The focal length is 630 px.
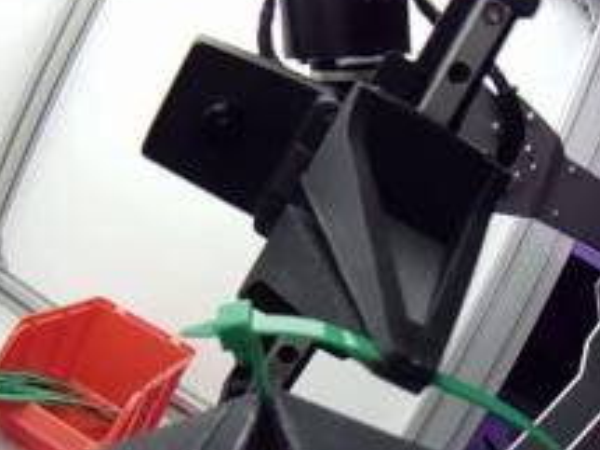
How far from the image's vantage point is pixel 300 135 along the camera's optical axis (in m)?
0.191

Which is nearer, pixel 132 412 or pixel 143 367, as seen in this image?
pixel 132 412

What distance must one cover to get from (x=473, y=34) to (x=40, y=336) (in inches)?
22.58

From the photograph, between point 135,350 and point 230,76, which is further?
point 135,350

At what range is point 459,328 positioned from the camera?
0.756 meters

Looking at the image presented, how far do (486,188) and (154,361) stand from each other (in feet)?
2.074

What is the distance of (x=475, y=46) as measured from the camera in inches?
6.56

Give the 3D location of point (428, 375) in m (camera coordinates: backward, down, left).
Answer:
(-0.107, 0.026, -0.023)

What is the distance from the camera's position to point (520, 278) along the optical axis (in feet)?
2.365

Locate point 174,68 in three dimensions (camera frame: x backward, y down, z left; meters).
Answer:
(-0.874, -0.224, 0.178)

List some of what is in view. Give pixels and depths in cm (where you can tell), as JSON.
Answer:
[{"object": "tie", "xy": [484, 401]}, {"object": "red box", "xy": [90, 361], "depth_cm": 73.9}]

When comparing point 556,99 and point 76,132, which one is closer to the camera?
point 556,99

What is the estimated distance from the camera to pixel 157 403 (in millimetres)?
674

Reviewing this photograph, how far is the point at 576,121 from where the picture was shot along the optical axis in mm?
723

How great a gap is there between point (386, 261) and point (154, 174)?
790 mm

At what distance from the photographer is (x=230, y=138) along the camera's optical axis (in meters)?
0.198

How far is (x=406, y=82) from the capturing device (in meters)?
0.179

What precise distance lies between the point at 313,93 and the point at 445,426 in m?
0.639
